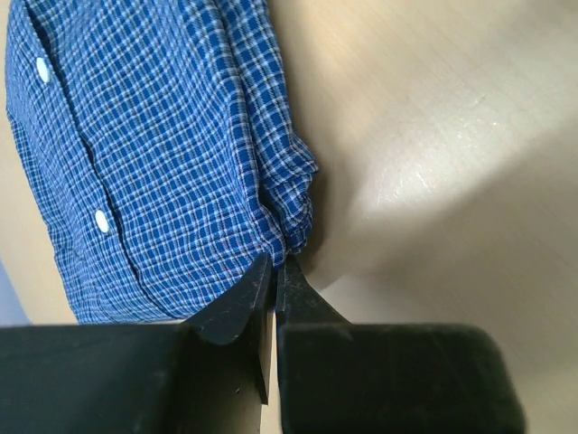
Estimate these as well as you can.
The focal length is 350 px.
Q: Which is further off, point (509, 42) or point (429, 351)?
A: Point (509, 42)
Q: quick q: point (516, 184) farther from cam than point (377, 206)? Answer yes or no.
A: No
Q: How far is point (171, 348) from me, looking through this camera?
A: 33 mm
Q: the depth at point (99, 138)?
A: 174 mm
